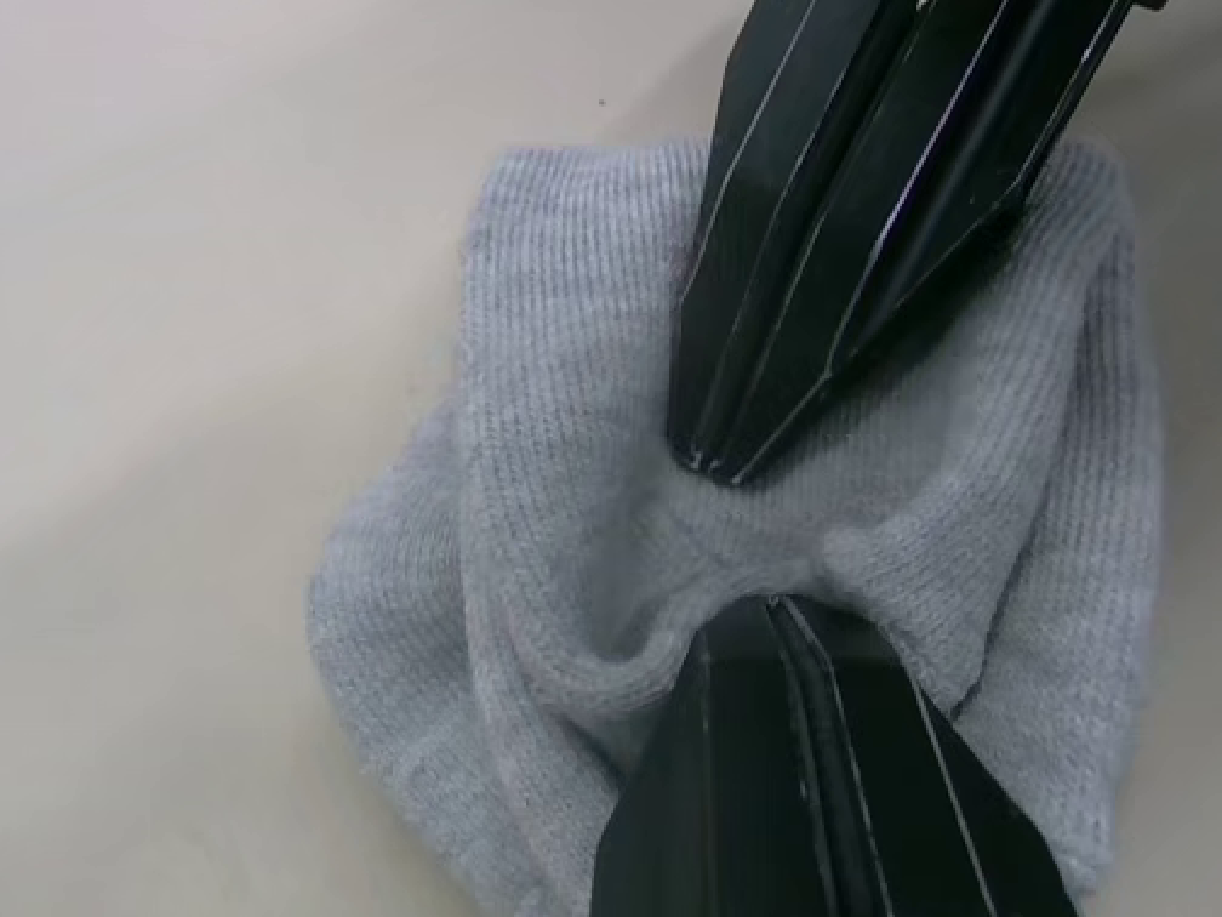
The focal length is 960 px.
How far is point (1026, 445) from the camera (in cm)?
9.3
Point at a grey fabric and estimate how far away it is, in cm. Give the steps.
Position in the image: (515, 590)
Endpoints: (323, 565), (1155, 565)
Size in pixels = 1155 - 323 = 832 px
True size ≈ 8.6 cm
Depth = focal length * true size / size in pixels = 960 * 8.6 / 832 = 9.9 cm
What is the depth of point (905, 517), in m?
0.09
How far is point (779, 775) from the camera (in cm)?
6.4
